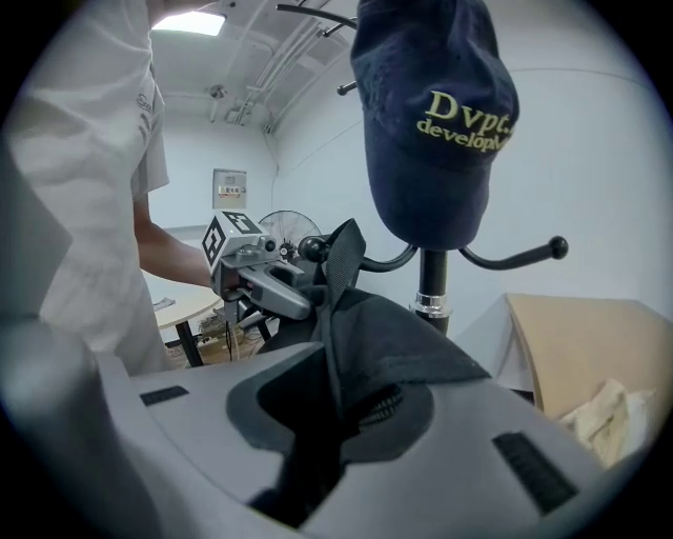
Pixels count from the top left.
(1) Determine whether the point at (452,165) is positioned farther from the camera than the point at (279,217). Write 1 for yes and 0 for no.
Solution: 0
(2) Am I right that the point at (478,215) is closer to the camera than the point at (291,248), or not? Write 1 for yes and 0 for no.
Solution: 1
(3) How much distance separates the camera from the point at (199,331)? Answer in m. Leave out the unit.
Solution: 1.57
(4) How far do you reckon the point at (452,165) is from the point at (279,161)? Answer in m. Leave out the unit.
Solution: 2.71
